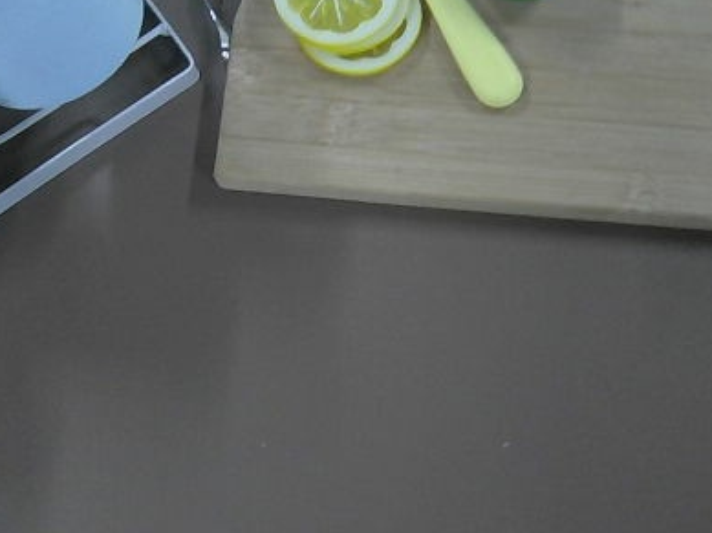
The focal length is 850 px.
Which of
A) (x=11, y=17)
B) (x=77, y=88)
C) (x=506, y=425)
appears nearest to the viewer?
(x=11, y=17)

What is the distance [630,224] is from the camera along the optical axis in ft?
1.141

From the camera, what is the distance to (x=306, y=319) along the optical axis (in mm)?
353

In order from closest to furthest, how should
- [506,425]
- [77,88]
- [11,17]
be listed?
1. [11,17]
2. [77,88]
3. [506,425]

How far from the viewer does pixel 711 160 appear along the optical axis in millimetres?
346

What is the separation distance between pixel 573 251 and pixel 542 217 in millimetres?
19

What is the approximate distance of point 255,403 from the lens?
35.1 cm

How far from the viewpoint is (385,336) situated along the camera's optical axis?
350mm

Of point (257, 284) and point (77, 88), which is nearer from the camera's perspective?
point (77, 88)

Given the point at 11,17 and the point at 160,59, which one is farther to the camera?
the point at 160,59

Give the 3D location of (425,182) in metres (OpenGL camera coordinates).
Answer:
(0.028, 0.034, -0.345)

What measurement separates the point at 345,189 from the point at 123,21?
0.364ft

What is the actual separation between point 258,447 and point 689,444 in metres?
0.171

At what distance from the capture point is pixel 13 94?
275mm

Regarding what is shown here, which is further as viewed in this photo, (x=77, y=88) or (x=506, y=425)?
(x=506, y=425)

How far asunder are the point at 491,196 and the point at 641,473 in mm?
124

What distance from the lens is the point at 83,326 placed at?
35.8 centimetres

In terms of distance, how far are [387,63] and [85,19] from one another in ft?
0.406

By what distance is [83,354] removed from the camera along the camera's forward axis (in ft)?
1.171

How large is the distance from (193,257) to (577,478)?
0.180 metres

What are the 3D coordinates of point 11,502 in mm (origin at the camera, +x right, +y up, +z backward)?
(-144, -99, -355)

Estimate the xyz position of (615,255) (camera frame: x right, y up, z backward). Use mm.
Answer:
(105, 5, -348)

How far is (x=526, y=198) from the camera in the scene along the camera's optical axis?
345mm
